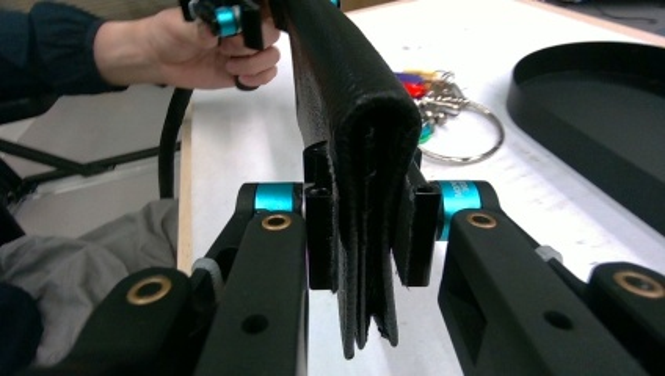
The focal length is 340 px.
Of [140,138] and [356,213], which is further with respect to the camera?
[140,138]

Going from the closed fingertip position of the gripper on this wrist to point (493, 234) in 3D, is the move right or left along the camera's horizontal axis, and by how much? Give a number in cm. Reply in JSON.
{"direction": "right", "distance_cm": 2.5}

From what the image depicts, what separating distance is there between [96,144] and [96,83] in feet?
5.572

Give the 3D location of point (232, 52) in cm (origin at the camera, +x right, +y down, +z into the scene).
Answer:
(-8.4, -11.4, 28.6)

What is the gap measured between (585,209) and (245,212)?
0.746ft

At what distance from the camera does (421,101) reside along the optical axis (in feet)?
1.036

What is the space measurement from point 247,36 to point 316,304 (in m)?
0.163

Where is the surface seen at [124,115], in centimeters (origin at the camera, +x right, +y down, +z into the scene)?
(-119.7, -41.8, 195.5)

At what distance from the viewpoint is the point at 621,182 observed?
212mm

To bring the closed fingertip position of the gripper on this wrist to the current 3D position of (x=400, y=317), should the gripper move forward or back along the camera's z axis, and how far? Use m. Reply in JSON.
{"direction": "forward", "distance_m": 0.069}

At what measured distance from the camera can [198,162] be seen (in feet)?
1.022

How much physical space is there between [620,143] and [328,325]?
26.1 cm

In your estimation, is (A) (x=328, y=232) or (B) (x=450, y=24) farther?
(B) (x=450, y=24)

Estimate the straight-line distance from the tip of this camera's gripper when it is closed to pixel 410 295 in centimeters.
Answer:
10.0

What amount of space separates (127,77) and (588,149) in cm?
39.6

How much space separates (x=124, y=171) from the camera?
5.058 ft

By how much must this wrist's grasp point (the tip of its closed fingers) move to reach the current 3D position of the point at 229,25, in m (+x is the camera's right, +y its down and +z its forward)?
(-0.073, -0.108, 0.100)

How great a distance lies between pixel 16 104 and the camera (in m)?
0.361

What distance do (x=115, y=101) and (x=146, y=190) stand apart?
1065mm

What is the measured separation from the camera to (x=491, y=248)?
0.217 ft

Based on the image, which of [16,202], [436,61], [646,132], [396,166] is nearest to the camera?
[396,166]

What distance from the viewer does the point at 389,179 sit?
0.082m

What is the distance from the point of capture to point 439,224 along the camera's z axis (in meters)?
0.087

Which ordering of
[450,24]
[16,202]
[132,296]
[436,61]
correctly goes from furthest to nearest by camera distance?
[16,202] → [450,24] → [436,61] → [132,296]

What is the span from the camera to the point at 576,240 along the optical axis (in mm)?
202

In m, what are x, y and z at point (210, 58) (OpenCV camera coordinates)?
(-0.112, -0.119, 0.313)

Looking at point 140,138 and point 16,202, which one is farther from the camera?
point 140,138
